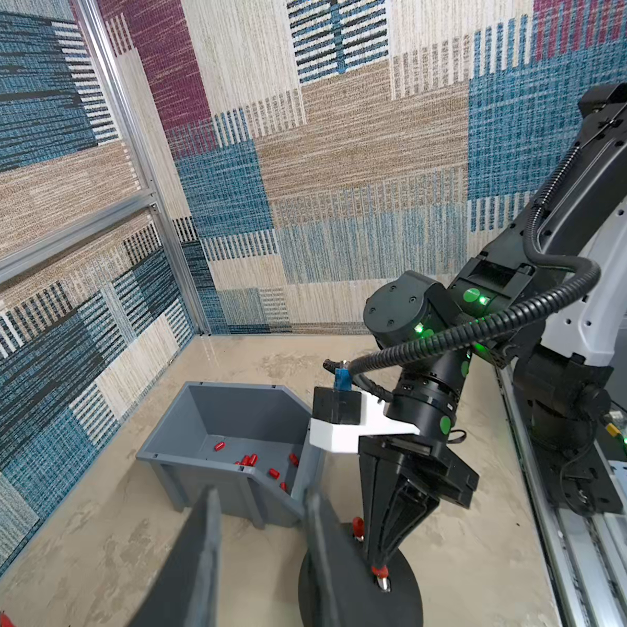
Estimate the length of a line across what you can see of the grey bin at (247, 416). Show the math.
True size ≈ 26.1 cm
Opposite edges: (152, 431), (322, 468)
Size in the image = sqrt((322 - 152)^2 + (468 - 431)^2) = 174 px
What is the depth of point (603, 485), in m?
0.420
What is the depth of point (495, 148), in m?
0.598
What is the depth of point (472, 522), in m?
0.431
